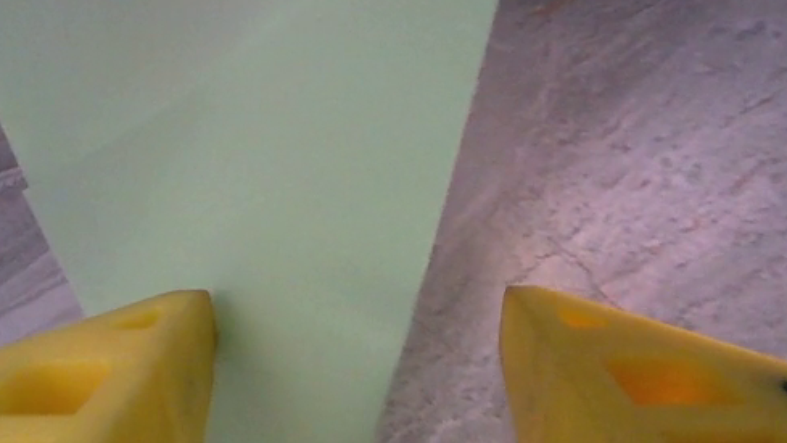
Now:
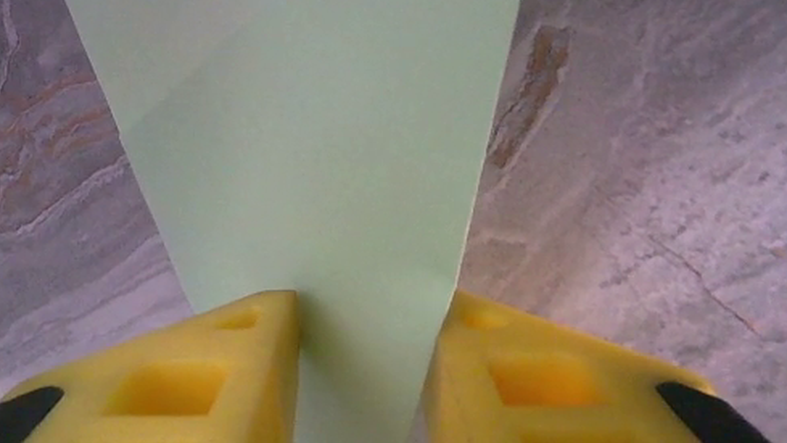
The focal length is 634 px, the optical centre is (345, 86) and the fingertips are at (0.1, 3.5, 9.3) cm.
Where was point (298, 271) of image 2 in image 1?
[215, 276]
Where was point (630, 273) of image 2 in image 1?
[530, 271]
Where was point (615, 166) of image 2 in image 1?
[520, 173]
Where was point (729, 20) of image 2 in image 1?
[620, 43]
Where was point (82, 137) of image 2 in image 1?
out of view
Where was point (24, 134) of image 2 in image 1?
out of view
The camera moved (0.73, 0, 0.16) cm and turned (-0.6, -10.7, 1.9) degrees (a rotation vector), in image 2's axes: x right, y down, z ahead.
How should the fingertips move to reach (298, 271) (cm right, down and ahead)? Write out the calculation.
Same point in image 1: (215, 276)
Lens distortion: small
With the camera's turn undone = (215, 276) rotated by (0.6, 10.7, -1.9) degrees = (341, 267)
Parallax in x = 341 - 298 = 43 px
Pixels from centre = 341 - 345 = -4 px
Depth = (focal length * move right - pixels from centre * move ahead) / parallax = (634 * 0.73 - (-4) * 0.16) / 43 = (462.82 - (-0.64)) / 43 = 463.46 / 43 = 10.8 cm
Right of the camera = (x - centre x) * depth / focal length = (298 - 345) * 10.8 / 634 = -0.8 cm
Down from the camera = (y - centre y) * depth / focal length = (271 - 86) * 10.8 / 634 = 3.2 cm
From the fingertips = (right, down, depth) - fingertips = (-0.8, 3.2, 10.8) - (0.1, 3.5, 9.3) = (-0.9, -0.3, 1.5) cm
Would the fingertips close on that exact spot? no
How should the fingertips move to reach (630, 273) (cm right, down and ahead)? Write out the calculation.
Same point in image 1: (530, 271)
Lens distortion: small
With the camera's turn undone = (530, 271) rotated by (0.6, 10.7, -1.9) degrees = (673, 269)
Parallax in x = 673 - 630 = 43 px
Pixels from centre = 673 - 345 = 328 px
Depth = (focal length * move right - pixels from centre * move ahead) / parallax = (634 * 0.73 - 328 * 0.16) / 43 = (462.82 - 52.48) / 43 = 410.34 / 43 = 9.5 cm
Right of the camera = (x - centre x) * depth / focal length = (630 - 345) * 9.5 / 634 = 4.3 cm
Down from the camera = (y - centre y) * depth / focal length = (273 - 86) * 9.5 / 634 = 2.8 cm
From the fingertips = (right, down, depth) - fingertips = (4.3, 2.8, 9.5) - (0.1, 3.5, 9.3) = (4.2, -0.7, 0.2) cm
Would the fingertips close on that exact spot? maybe
